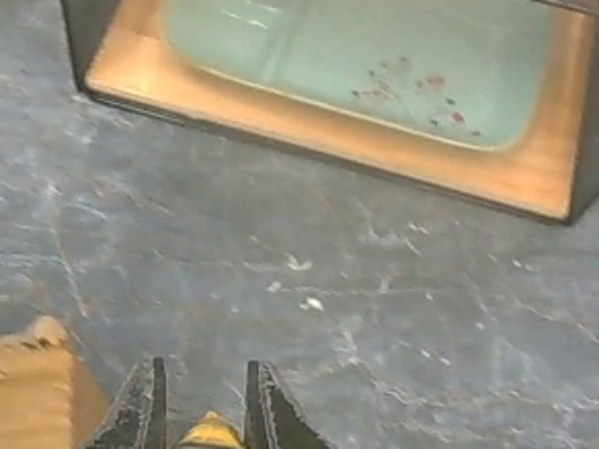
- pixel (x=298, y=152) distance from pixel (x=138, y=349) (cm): 14.9
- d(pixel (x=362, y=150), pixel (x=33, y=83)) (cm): 20.2
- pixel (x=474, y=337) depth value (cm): 43.8
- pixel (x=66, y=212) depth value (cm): 44.3
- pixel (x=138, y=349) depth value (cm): 41.1
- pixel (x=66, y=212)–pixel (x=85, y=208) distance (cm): 1.1
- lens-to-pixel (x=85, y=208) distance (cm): 44.5
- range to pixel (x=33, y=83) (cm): 47.9
